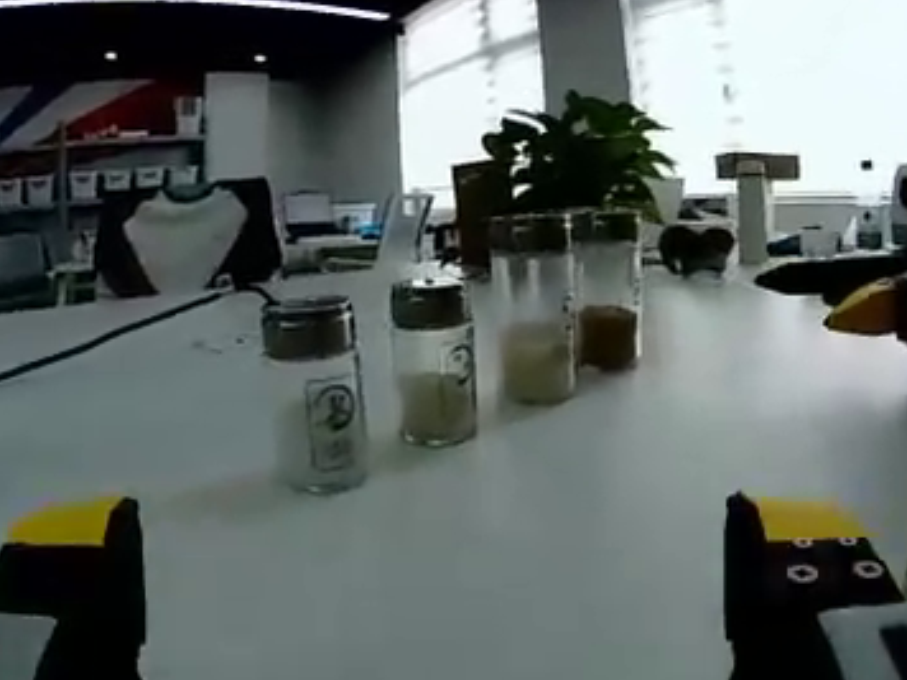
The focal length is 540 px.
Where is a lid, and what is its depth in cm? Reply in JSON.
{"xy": [429, 304], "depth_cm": 27.7}
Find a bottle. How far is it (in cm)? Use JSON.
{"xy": [309, 337], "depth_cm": 22.8}
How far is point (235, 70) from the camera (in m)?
4.986
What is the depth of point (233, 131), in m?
4.896
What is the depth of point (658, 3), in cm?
238.8
